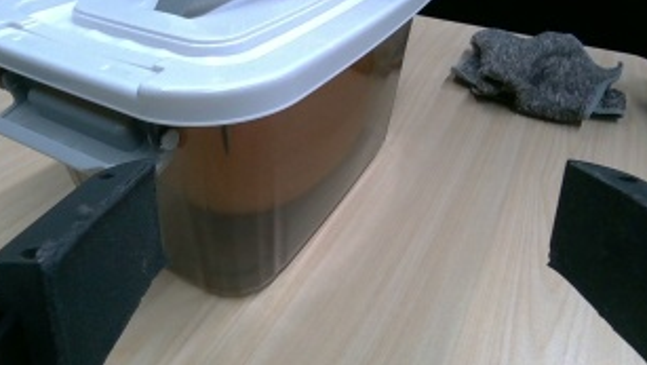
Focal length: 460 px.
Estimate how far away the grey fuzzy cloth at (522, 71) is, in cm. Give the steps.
True span: about 13.1 cm
Edge pixels: (461, 61), (609, 86)
Apparent span = sqrt((609 - 461)^2 + (86 - 61)^2) = 150 px
Depth = focal length * true span / apparent span = 460 * 13.1 / 150 = 40.2 cm
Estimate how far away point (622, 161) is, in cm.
34.8
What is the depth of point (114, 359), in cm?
21.3
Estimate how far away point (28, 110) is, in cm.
19.9
